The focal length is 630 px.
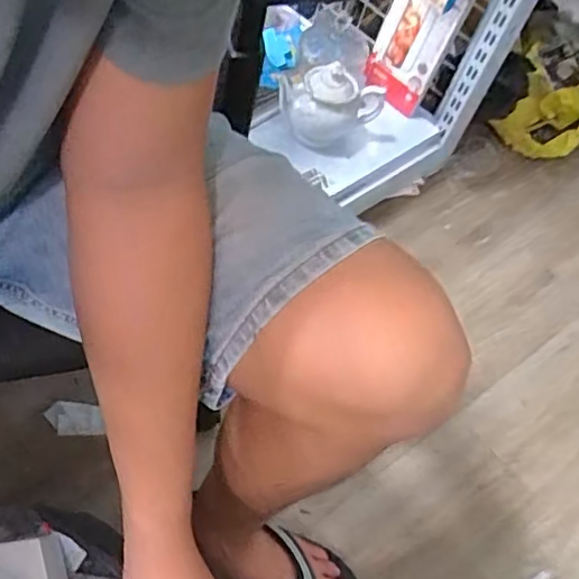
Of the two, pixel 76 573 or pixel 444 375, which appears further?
pixel 76 573

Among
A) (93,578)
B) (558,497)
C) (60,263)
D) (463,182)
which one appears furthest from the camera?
(463,182)

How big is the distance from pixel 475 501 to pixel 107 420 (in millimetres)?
665

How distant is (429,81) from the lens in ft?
3.806

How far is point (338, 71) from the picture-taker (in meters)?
1.036

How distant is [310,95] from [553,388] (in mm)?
605

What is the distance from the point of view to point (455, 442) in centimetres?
96.9

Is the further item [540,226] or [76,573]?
[540,226]

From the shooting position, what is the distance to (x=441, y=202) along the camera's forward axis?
4.100 ft

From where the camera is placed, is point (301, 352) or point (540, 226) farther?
point (540, 226)

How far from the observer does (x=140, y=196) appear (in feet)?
1.244

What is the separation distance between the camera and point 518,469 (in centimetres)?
96.3

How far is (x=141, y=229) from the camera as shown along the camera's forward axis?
1.271 ft

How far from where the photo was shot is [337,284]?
41.5cm

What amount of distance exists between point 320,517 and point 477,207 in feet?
2.223

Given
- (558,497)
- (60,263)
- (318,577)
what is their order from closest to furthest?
(60,263)
(318,577)
(558,497)

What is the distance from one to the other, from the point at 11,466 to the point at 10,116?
641 mm

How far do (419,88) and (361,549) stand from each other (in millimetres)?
766

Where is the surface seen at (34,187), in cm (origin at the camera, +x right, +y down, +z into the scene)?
(-18.2, -7.1, 43.4)

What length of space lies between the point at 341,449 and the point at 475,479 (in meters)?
0.549

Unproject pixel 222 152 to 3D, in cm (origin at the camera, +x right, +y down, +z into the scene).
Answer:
(-5.1, -9.6, 46.3)

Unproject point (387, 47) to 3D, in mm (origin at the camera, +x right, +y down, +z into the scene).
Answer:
(154, -402, 1167)

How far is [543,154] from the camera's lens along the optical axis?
4.300ft
